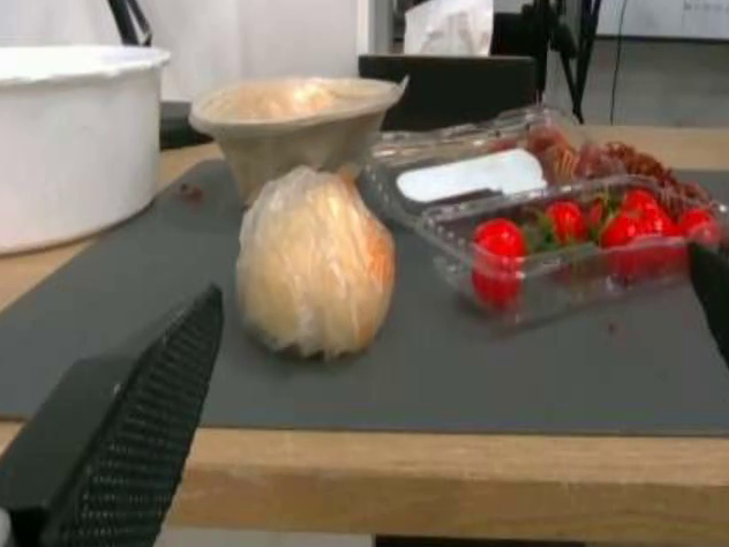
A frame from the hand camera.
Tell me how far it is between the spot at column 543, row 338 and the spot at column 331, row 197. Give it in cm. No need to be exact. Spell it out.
twelve centimetres
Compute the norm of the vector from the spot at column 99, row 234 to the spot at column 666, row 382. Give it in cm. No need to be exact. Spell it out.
thirty-eight centimetres
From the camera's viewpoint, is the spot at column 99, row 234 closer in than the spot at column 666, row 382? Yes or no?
no
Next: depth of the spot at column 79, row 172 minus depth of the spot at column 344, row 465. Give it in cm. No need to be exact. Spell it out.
eighteen centimetres
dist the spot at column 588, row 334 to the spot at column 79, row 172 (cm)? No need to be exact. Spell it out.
thirty-three centimetres
